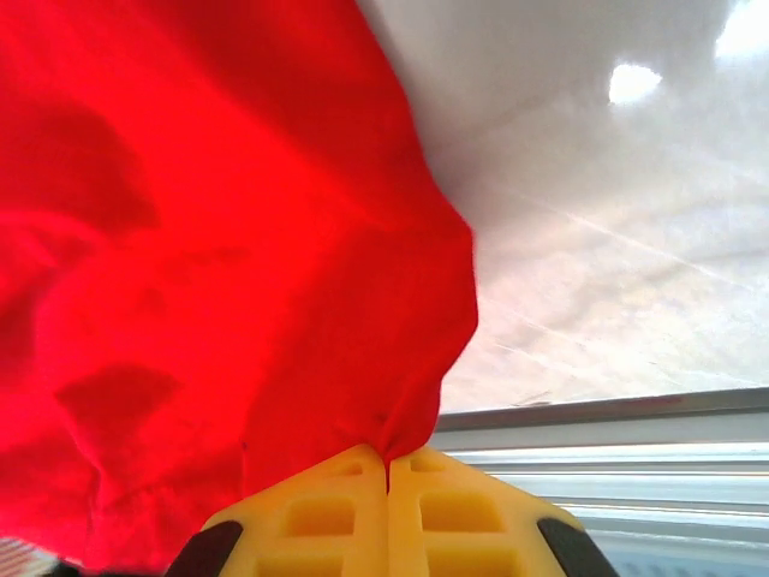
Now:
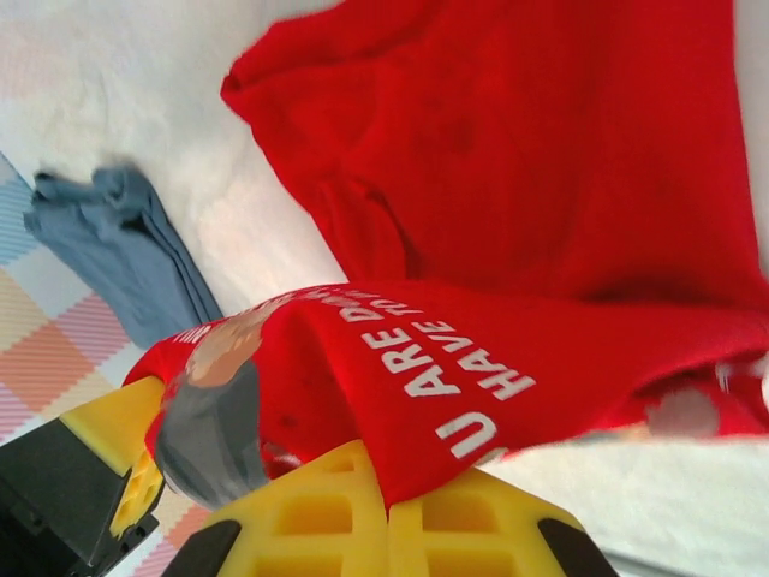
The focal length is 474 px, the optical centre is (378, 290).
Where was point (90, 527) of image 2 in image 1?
out of view
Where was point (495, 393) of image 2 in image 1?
moved
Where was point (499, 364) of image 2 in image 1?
moved
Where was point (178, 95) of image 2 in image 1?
out of view
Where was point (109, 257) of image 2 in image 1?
out of view
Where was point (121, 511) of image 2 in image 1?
out of view
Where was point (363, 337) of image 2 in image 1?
moved
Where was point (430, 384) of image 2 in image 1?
moved
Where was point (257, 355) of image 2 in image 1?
moved
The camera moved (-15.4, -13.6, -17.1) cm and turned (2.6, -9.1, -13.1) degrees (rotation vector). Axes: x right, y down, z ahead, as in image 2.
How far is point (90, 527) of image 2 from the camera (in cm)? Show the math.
Same point in image 1: out of view, so can't triangulate
Depth by eye ≈ 17.8 cm
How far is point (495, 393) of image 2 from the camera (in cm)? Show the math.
Same point in image 1: it moved, so can't triangulate
Depth by eye ≈ 8.6 cm
